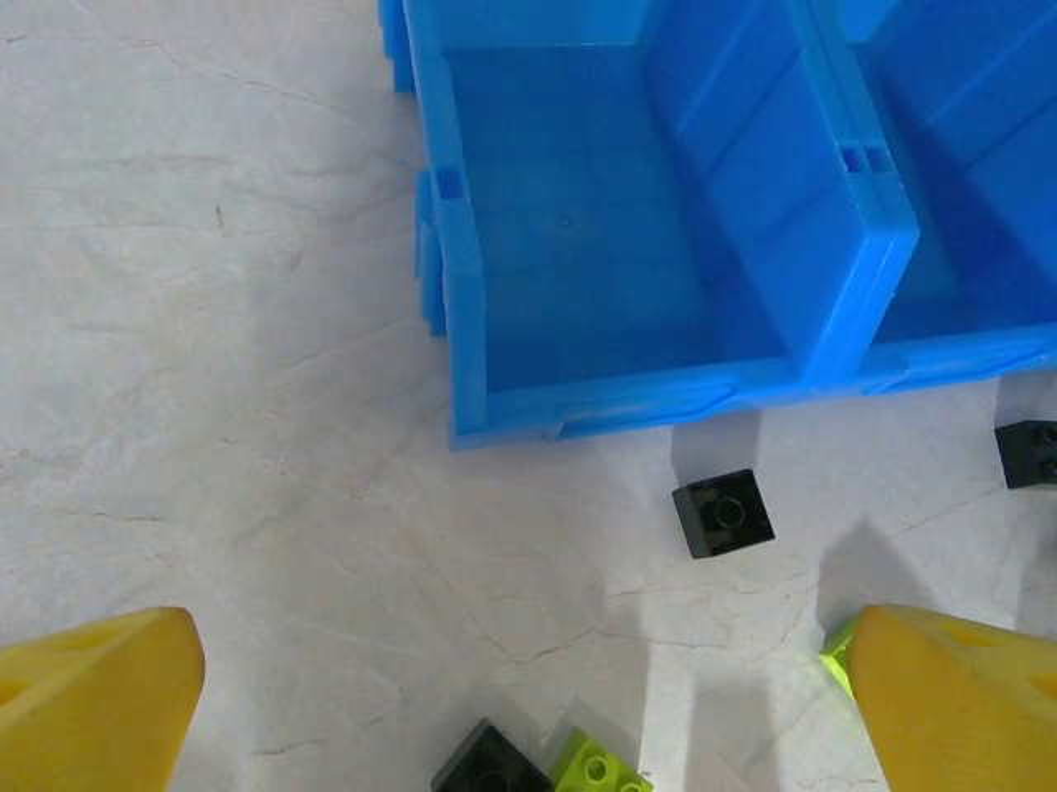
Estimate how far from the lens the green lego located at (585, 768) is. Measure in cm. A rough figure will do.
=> Approximately 24 cm.
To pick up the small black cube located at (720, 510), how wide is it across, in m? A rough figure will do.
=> It's about 0.04 m across.
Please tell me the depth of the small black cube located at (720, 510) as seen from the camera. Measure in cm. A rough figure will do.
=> 28 cm from the camera.
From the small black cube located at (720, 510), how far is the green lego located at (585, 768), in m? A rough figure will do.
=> Looks like 0.12 m.
